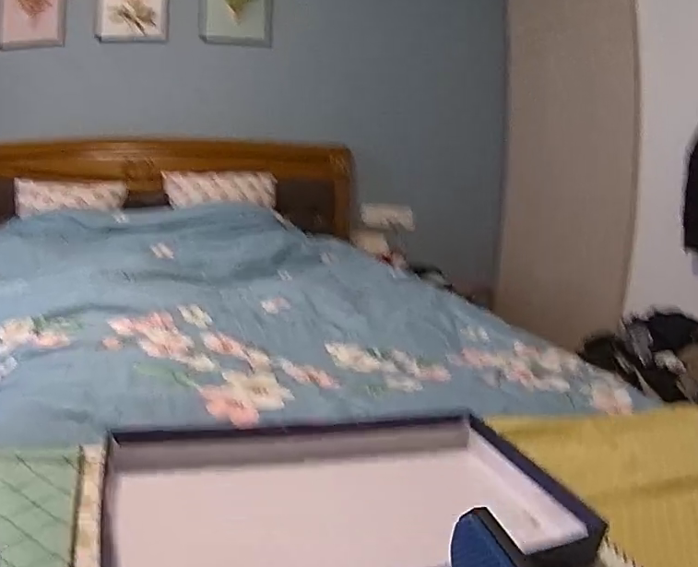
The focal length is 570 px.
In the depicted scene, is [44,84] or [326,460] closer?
[326,460]

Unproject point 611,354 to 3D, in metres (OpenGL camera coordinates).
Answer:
(0.901, -0.207, -1.771)

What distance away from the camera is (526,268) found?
2.684 meters

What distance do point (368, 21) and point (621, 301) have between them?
1.633 metres

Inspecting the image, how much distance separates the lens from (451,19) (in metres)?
2.609

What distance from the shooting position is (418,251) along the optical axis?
2759mm

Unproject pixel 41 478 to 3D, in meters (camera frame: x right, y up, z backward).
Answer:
(-0.210, -0.134, -0.335)

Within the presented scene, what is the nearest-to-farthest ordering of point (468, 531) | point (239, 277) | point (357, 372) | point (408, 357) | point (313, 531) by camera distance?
point (468, 531)
point (313, 531)
point (357, 372)
point (408, 357)
point (239, 277)

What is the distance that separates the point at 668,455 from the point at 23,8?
8.647ft

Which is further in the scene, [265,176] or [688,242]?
[265,176]

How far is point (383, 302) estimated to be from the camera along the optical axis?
1401 millimetres

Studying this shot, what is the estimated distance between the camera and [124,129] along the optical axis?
7.292 feet

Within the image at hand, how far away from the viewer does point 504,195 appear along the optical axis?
284.7cm

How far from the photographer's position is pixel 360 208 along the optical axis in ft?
8.605

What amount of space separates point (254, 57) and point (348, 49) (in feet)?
1.418

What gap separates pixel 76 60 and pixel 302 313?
5.512 ft

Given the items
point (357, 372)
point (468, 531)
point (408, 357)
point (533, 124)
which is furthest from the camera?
point (533, 124)

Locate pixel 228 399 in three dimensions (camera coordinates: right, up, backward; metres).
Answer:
(-0.142, -0.138, -0.654)

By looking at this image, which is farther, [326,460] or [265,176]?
[265,176]

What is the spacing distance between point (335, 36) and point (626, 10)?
130.6 centimetres

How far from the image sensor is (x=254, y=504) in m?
0.351

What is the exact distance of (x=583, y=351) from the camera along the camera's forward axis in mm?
1889

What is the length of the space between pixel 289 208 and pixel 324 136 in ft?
1.298
